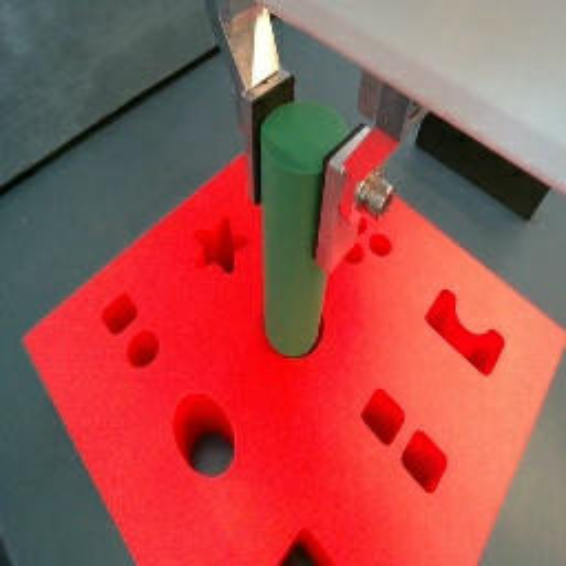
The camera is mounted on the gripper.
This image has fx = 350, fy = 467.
> Give me the range from the camera to the spot at 536,372.
A) 0.359 metres
B) 0.673 metres
C) 0.191 metres
C
> How far back from the lens is the spot at 80,423?
A) 0.288 metres
B) 0.177 metres
C) 0.108 metres
D) 0.067 metres
B
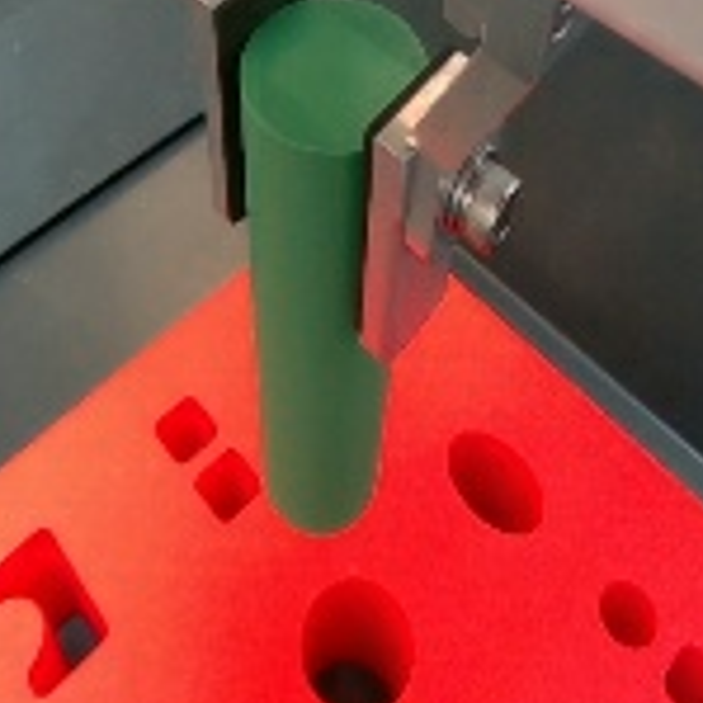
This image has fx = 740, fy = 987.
> Give me the range from the camera to the spot at 35,40.
A) 0.616 metres
B) 0.996 metres
C) 0.381 metres
C
> How far back from the lens is the spot at 323,11?
A) 0.132 metres
B) 0.064 metres
C) 0.031 metres
D) 0.270 metres
A
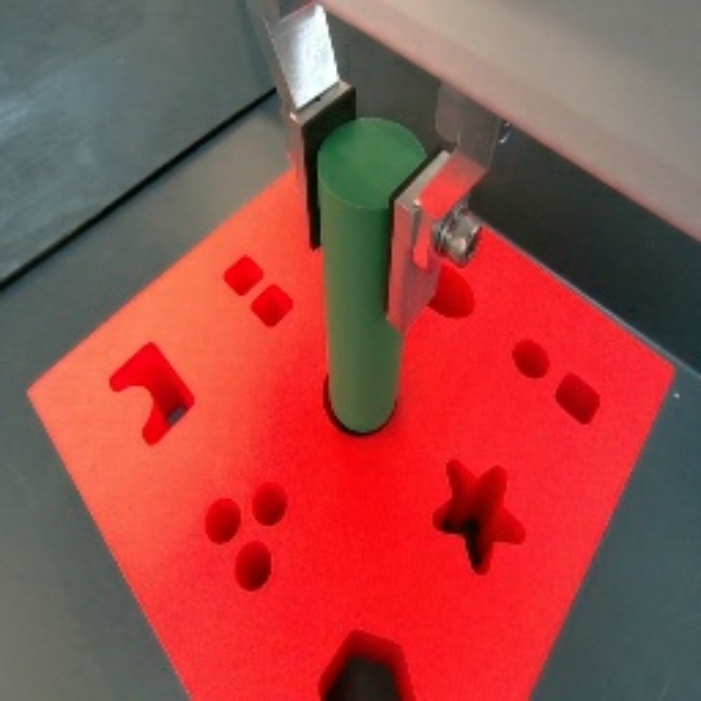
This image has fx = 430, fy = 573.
> Give me the range from the camera to the spot at 108,165.
A) 0.332 metres
B) 1.769 metres
C) 1.012 metres
D) 0.579 metres
A
> How far back from the lens is the spot at 349,628?
A) 0.158 metres
B) 0.086 metres
A
